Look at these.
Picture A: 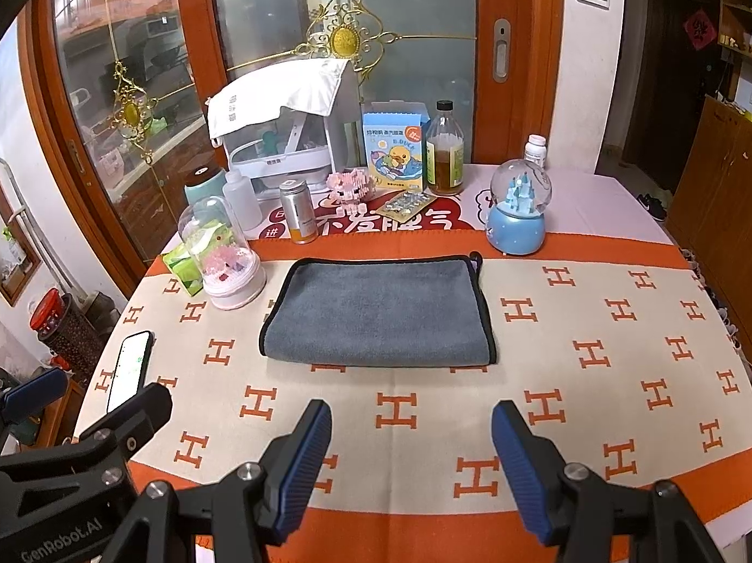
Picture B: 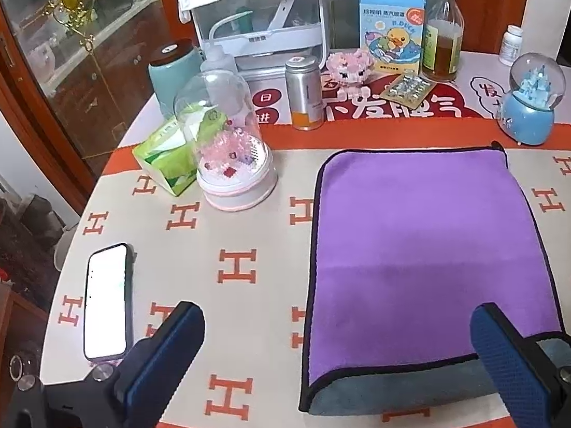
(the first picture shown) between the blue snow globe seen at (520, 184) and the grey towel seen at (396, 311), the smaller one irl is the blue snow globe.
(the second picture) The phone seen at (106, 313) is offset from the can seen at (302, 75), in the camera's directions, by 237 mm to the left, 320 mm down and 113 mm back.
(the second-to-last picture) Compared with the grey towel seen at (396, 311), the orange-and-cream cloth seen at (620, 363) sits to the right in the photo.
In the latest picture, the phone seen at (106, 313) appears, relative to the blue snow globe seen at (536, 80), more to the left.
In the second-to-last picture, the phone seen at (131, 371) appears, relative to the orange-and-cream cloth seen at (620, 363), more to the left.
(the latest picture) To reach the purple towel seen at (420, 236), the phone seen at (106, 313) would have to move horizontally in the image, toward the right.
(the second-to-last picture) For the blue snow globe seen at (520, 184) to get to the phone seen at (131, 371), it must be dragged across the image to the left.
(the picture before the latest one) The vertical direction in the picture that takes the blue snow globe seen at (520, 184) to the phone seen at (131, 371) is down.
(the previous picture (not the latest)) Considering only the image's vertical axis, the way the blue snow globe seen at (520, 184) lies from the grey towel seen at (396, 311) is up.
